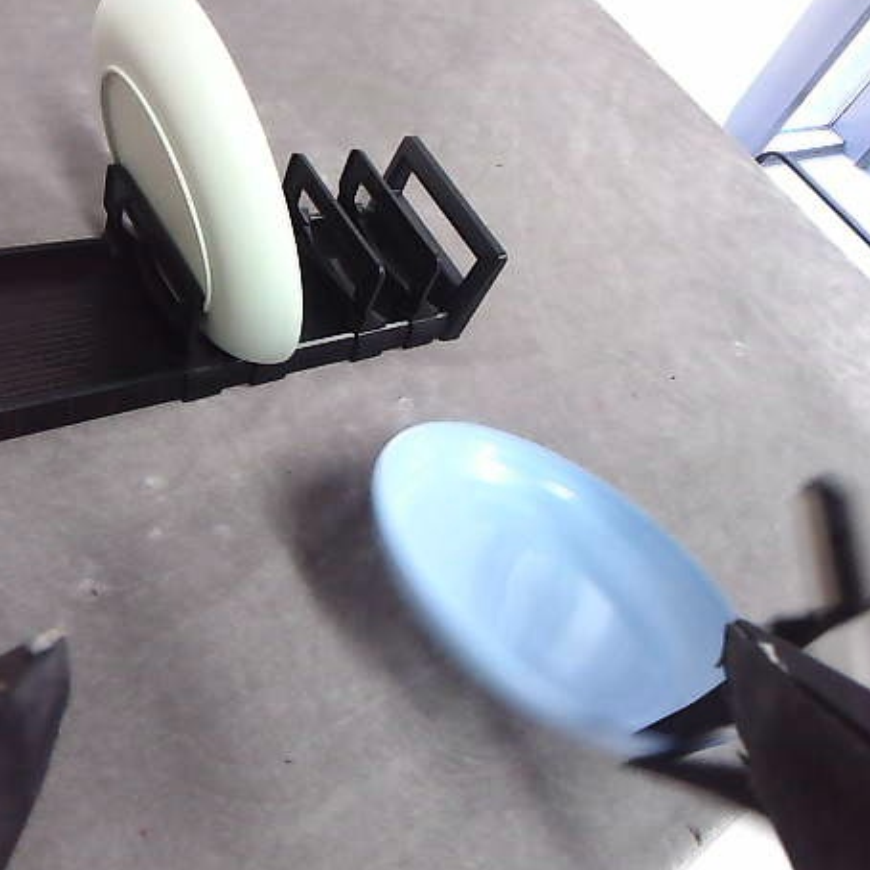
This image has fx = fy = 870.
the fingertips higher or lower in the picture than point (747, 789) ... higher
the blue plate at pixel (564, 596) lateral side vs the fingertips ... right
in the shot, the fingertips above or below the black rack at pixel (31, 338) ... below
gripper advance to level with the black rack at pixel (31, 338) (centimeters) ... 36.0
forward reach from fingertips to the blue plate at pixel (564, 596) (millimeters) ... 303
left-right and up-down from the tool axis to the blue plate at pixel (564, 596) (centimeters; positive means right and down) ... (8.8, 16.9)
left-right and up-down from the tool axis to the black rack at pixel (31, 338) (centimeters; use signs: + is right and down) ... (-20.1, 4.2)
